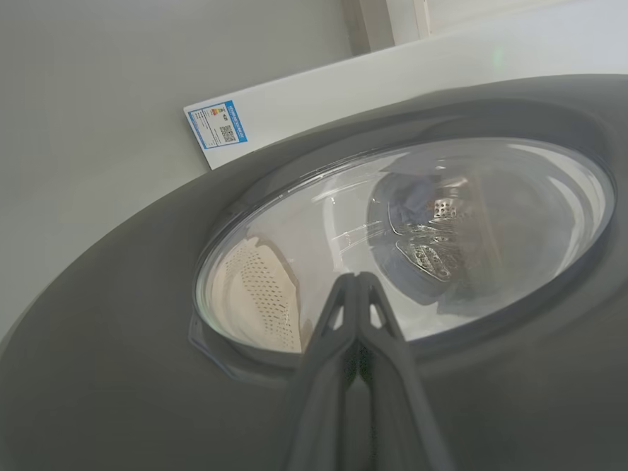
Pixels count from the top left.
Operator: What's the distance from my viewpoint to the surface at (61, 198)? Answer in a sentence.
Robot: The distance from the camera to the surface at (61, 198) comes out to 483 mm.
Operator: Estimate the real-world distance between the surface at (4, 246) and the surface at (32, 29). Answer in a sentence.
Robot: The vector from the surface at (4, 246) to the surface at (32, 29) has a length of 269 mm.
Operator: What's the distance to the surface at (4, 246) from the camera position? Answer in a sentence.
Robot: The estimated depth of the surface at (4, 246) from the camera is 437 mm.
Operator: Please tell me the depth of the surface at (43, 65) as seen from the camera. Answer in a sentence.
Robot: The surface at (43, 65) lies at roughly 462 mm from the camera.
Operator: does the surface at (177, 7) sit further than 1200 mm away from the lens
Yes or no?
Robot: No
